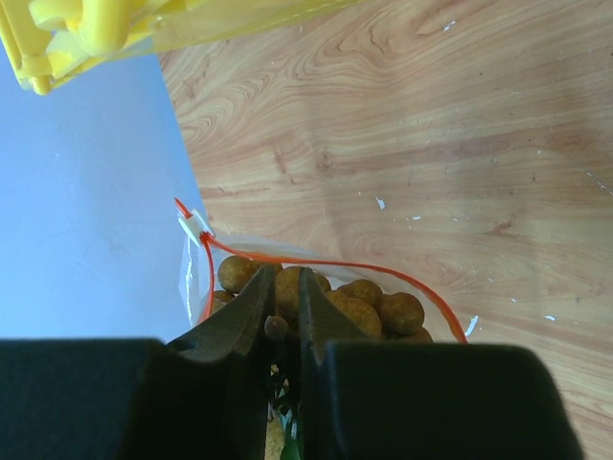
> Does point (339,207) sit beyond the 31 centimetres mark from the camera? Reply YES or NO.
YES
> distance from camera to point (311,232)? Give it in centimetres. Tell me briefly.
From where the picture was taken, point (311,232) is about 47.3 centimetres away.
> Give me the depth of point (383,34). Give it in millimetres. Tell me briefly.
The range from the camera to point (383,34) is 298 millimetres.
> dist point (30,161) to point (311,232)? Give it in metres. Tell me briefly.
As the crow flies, point (30,161) to point (311,232) is 0.518 metres.
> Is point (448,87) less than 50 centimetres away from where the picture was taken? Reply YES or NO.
YES
